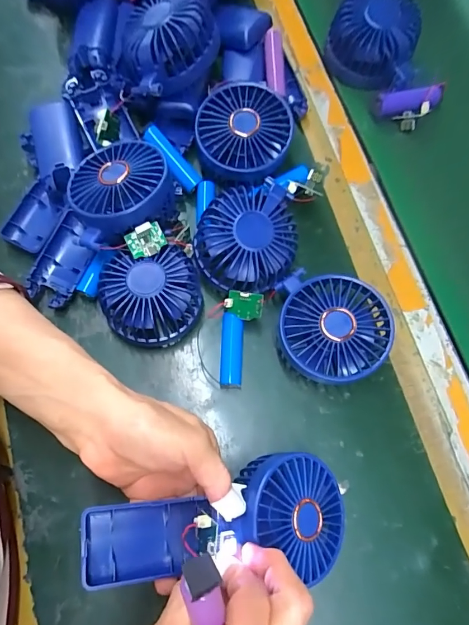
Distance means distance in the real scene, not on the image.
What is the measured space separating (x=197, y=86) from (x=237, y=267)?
194 mm

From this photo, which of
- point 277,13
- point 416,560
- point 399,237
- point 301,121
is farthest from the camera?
point 277,13

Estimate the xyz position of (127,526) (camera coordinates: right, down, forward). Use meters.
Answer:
(-0.065, 0.132, 0.219)

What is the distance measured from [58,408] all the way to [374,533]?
10.14 inches

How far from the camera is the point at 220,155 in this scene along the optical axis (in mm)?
394

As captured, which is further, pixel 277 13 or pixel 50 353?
pixel 277 13

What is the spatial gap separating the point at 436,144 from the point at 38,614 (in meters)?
0.575

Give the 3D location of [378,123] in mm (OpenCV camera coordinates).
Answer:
(146, -186, 464)

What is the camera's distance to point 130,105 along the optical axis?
0.424 meters

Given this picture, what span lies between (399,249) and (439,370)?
11.8cm

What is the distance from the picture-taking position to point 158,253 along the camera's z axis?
1.100 feet

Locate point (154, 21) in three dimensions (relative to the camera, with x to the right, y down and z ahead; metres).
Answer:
(-0.075, -0.253, 0.399)

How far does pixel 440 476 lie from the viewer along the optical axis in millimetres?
320

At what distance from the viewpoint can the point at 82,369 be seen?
23.5 centimetres

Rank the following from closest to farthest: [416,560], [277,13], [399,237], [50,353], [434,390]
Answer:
[50,353] < [416,560] < [434,390] < [399,237] < [277,13]

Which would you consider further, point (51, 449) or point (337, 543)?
point (51, 449)

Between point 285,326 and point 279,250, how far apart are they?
0.216 ft

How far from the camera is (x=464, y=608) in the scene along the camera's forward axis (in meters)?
0.283

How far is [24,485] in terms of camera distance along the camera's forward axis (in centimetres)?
29.6

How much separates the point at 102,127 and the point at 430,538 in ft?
1.496

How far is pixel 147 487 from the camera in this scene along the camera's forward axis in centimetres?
24.8

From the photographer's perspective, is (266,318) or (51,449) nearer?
(51,449)

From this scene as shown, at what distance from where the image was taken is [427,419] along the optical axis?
33.2 centimetres
